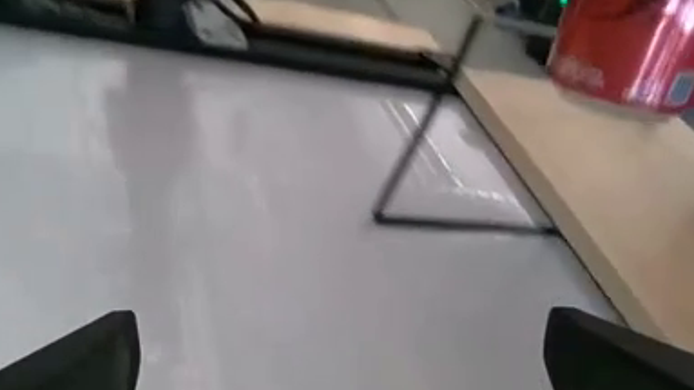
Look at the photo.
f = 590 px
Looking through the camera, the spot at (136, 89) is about 0.524 m away.
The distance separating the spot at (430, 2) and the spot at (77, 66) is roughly 3.299 m.
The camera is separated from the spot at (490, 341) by 0.435 m.
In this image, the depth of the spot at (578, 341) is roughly 0.099 m.
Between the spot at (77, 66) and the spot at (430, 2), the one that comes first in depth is the spot at (77, 66).
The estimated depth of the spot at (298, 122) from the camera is 0.576 m.
